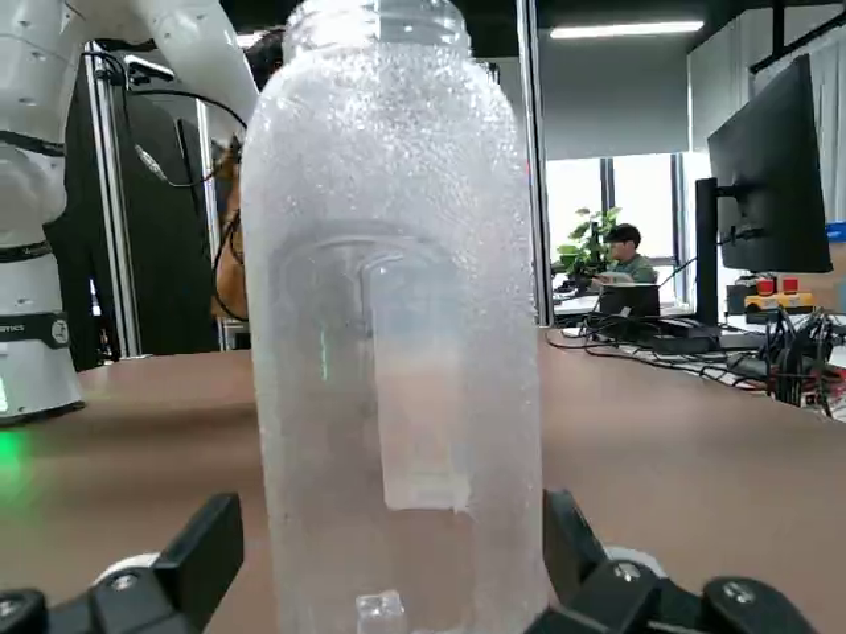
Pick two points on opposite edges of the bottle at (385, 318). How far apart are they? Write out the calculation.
Physical size ≈ 7.9 cm
Opposite edges: (250, 326), (533, 310)
Size in pixels = √((533 − 250)² + (326 − 310)²) = 283 px
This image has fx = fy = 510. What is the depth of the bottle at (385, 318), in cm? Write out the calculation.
Depth = focal length × physical size / size in pixels = 510 × 7.9 / 283 = 14.2 cm
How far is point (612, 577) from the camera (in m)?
0.097
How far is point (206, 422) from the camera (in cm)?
66.5
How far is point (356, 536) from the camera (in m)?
0.138
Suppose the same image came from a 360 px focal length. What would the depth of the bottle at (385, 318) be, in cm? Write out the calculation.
Depth = focal length × physical size / size in pixels = 360 × 7.9 / 283 = 10.0 cm
